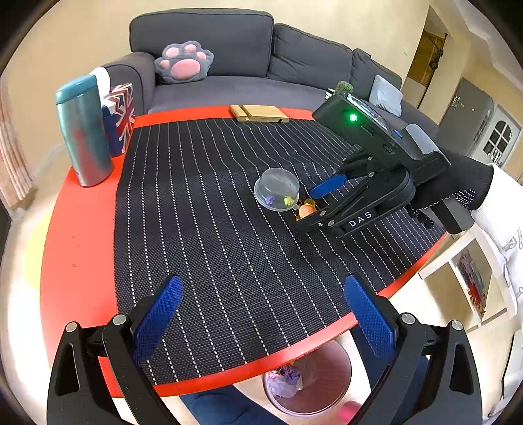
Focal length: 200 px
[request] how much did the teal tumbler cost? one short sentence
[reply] I can't tell its price from a photo.
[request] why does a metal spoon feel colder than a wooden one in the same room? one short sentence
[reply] Metal conducts heat away from your hand faster than wood does.
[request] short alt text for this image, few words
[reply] Handheld gripper over a striped black mat
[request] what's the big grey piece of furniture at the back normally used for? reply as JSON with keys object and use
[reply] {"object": "sofa", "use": "sitting or lounging on"}
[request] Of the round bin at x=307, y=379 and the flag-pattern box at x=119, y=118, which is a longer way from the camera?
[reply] The round bin.
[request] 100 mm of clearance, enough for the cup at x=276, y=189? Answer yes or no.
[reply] Yes.
